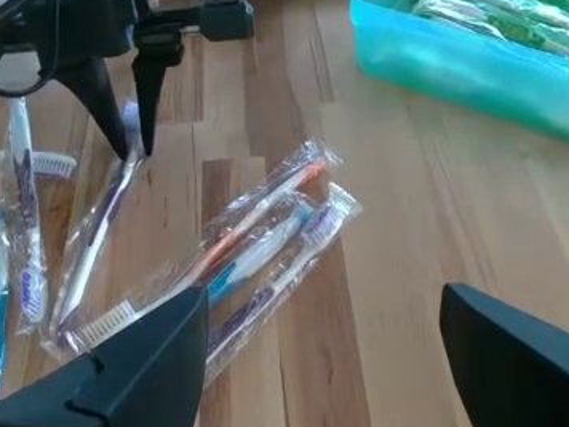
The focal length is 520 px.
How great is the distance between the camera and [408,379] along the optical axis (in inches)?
10.83

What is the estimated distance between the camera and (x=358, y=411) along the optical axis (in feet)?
0.876

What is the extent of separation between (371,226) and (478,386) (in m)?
0.242

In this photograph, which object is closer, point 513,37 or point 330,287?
point 330,287

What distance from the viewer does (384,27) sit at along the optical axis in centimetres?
36.2

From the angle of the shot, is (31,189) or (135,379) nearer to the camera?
(135,379)

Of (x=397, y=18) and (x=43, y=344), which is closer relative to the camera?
(x=43, y=344)

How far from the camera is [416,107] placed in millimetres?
387

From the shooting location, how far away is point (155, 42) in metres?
0.325

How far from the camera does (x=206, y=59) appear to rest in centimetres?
42.8

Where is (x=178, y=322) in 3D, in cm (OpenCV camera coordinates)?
(-1.7, 1.8, 8.5)

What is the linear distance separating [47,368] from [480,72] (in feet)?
1.079

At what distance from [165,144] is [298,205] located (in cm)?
11.2

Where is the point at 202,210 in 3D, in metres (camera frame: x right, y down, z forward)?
(-0.054, -0.002, 0.342)

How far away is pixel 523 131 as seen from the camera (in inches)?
14.59

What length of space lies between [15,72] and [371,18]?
0.276 m

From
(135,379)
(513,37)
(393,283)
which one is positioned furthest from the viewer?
(513,37)

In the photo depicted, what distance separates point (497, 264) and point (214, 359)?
176 mm

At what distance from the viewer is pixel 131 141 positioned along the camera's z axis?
376 mm

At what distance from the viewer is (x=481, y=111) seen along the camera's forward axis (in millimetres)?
381

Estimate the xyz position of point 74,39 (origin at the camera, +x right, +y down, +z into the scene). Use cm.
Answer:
(-12.2, -10.1, 29.9)

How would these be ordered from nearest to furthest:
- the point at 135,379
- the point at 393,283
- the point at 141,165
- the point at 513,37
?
1. the point at 135,379
2. the point at 393,283
3. the point at 141,165
4. the point at 513,37
